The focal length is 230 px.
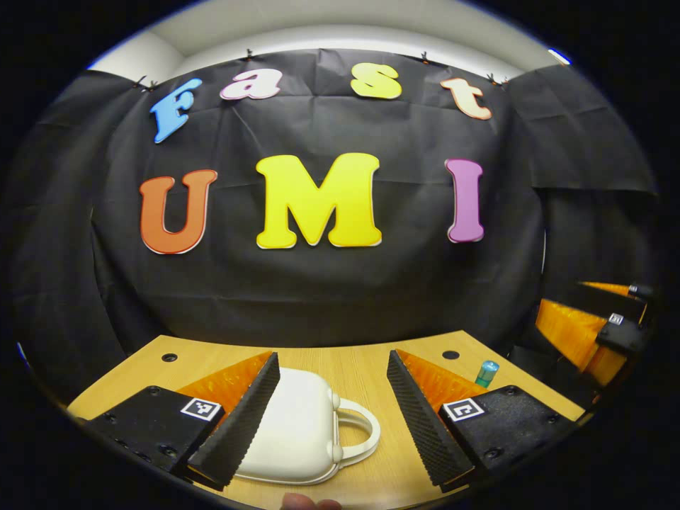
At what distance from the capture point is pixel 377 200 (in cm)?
59.9

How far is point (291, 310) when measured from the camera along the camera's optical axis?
23.75 inches

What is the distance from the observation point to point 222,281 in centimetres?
57.7

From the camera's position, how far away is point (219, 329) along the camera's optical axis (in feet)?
1.907

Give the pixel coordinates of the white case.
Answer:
(299, 433)

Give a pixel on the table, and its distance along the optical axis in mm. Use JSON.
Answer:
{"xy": [355, 367], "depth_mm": 508}

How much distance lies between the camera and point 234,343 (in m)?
0.588

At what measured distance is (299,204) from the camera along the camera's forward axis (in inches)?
22.85

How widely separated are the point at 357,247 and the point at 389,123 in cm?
46.1

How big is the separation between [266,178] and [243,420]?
0.622 metres

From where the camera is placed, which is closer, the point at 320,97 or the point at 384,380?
the point at 384,380

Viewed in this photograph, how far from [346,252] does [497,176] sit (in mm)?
641

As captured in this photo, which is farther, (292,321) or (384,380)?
(292,321)

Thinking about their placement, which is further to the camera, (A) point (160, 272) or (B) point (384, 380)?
(A) point (160, 272)

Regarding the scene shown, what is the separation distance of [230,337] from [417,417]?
66.5 cm

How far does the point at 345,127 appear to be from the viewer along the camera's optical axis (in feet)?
1.904

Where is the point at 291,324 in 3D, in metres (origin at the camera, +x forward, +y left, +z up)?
(0.606, 0.138, -0.222)

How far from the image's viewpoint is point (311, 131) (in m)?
0.573

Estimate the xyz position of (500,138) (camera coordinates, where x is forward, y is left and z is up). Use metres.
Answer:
(0.607, -0.629, 0.525)
